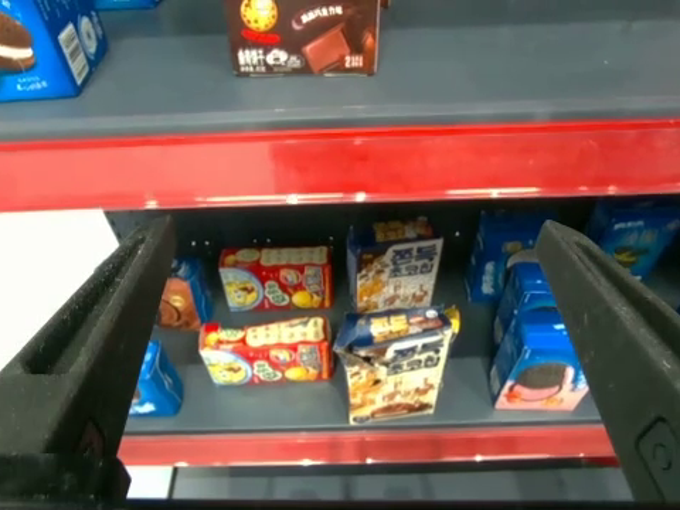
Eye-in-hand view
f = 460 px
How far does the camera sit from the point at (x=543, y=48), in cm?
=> About 30.1cm.
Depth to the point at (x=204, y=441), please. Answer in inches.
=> About 22.2in.
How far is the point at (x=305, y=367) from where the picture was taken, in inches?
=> About 22.7in.
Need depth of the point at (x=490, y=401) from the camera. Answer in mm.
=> About 592mm.
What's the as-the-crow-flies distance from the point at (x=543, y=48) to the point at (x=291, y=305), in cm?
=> About 48.1cm.
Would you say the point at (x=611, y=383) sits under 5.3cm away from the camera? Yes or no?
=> No.
